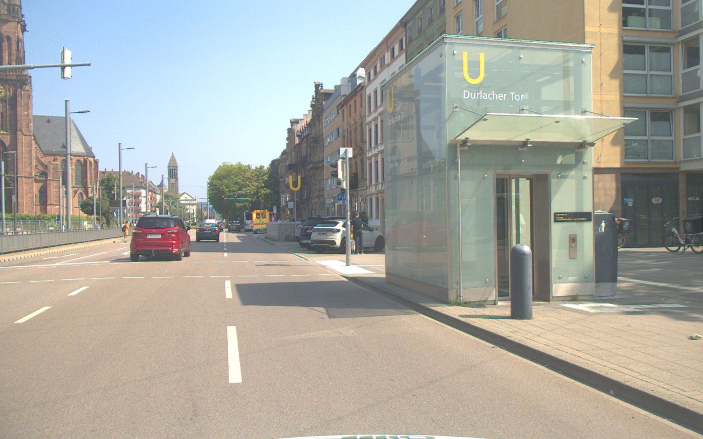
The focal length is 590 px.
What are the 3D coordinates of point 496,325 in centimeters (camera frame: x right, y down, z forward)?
(182, 137, 774)

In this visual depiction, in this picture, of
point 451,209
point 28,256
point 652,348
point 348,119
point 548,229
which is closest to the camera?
point 652,348

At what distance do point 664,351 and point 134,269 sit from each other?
1516cm

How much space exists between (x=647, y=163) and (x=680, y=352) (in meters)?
21.5

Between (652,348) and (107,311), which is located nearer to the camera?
(652,348)

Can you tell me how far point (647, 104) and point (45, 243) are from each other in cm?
3090

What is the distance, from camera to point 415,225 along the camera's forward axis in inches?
442

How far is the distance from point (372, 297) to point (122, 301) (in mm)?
4638

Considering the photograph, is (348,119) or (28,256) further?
(348,119)

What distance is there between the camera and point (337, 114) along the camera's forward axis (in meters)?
79.0

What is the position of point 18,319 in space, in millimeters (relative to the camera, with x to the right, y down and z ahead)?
(-5181, 1509, 9043)

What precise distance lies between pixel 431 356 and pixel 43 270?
16.4 m

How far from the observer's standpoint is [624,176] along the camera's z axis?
997 inches

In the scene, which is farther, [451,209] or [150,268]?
[150,268]

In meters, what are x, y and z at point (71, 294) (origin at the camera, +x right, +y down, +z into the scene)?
(-5.72, 1.50, 11.82)

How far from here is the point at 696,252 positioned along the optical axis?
67.5ft

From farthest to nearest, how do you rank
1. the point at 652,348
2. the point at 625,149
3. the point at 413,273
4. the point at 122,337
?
the point at 625,149 → the point at 413,273 → the point at 122,337 → the point at 652,348

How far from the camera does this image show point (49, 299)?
11.2 meters

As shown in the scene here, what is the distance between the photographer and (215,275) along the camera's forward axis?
15463 millimetres

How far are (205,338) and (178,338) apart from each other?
0.35 metres

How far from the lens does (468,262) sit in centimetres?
980

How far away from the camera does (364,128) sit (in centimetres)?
6303

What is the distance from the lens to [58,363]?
630cm
